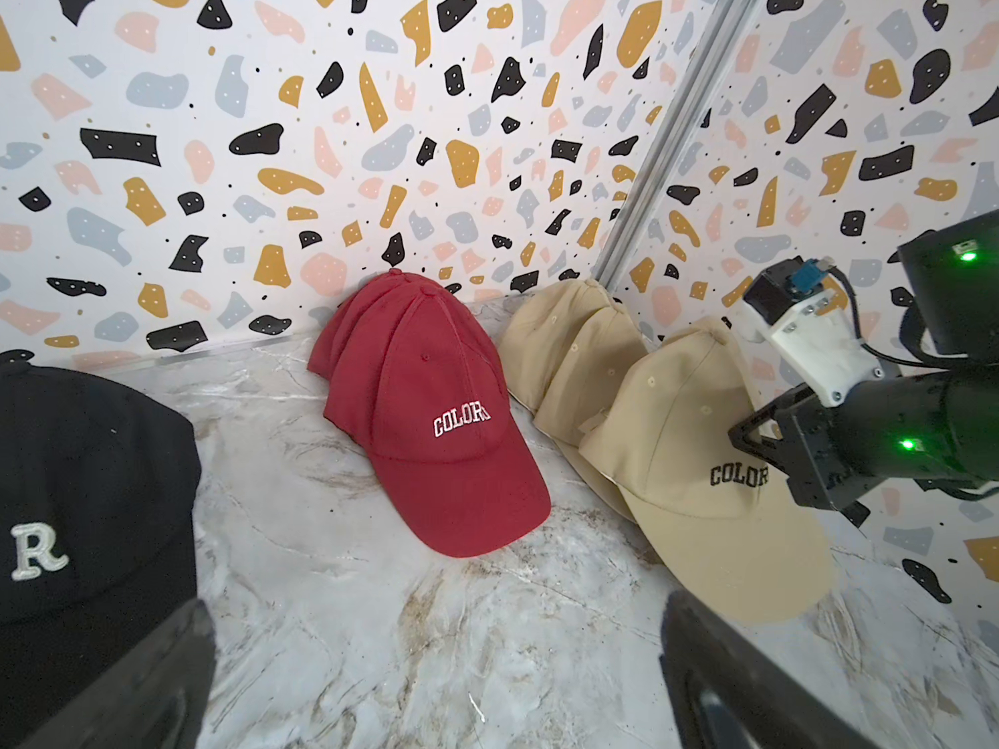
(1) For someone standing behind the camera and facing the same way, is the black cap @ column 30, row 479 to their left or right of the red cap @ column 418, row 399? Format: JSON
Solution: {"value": "left"}
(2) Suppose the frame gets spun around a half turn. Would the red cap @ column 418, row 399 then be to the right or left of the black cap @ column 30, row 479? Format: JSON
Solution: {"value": "left"}
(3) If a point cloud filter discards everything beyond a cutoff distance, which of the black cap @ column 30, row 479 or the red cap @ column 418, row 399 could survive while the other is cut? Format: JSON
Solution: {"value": "the black cap"}
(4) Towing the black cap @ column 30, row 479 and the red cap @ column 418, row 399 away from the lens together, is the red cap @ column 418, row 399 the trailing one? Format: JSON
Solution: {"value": "no"}
